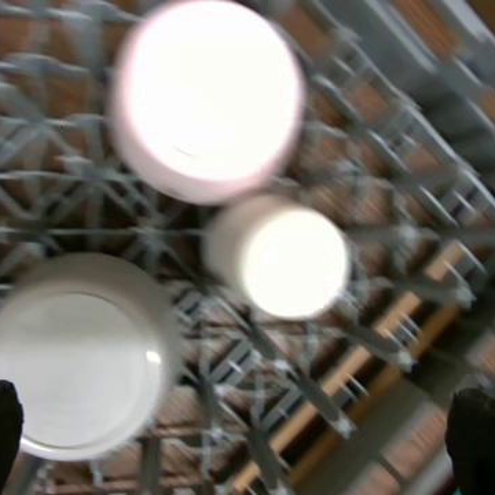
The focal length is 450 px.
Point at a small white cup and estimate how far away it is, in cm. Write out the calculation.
Pixel: (80, 334)
Endpoints: (5, 300), (153, 414)
Span in pixels = √((153 - 5)² + (414 - 300)²) = 187 px
Real span ≈ 9.7 cm
Depth = focal length · real span / span in pixels = 450 · 9.7 / 187 = 23.3 cm
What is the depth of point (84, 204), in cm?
30.5
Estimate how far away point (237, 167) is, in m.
0.242
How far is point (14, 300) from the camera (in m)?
0.228
